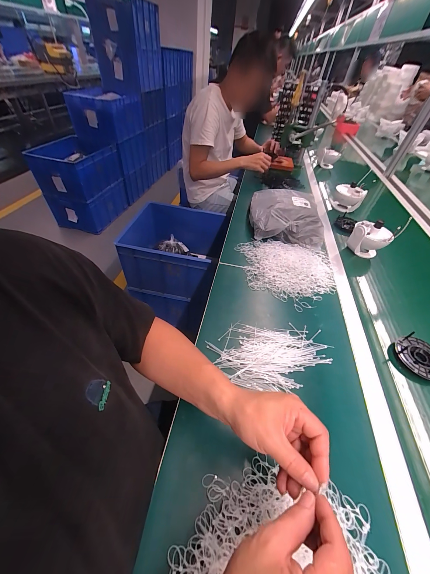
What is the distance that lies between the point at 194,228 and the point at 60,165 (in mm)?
1040

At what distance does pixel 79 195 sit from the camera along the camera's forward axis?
63.69 inches

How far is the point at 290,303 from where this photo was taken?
58.4 cm

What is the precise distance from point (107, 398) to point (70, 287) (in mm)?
126

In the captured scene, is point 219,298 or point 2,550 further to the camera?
point 219,298

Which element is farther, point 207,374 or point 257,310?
point 257,310

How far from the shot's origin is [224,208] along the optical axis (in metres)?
1.254

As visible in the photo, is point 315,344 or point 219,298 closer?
point 315,344

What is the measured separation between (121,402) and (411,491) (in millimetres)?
558

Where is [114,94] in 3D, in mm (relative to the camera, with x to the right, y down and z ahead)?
(-778, -1494, 1732)

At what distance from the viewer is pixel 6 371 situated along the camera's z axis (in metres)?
0.163

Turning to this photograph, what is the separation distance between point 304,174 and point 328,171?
0.313 m

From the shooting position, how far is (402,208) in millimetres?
1306

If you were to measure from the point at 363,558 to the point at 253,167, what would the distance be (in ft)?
3.997

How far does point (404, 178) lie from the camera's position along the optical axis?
6.714ft

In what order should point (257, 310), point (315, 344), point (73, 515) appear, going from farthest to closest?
point (257, 310) > point (315, 344) > point (73, 515)

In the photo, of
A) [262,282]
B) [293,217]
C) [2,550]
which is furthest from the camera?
[293,217]

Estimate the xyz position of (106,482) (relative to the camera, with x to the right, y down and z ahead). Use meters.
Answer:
(-0.112, 0.201, 0.230)

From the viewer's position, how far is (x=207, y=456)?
35.1cm

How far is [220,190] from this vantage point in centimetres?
131.2

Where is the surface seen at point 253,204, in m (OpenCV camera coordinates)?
(0.151, -0.321, 0.864)

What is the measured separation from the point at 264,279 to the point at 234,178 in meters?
1.122

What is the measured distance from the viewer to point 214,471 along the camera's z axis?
0.337 m
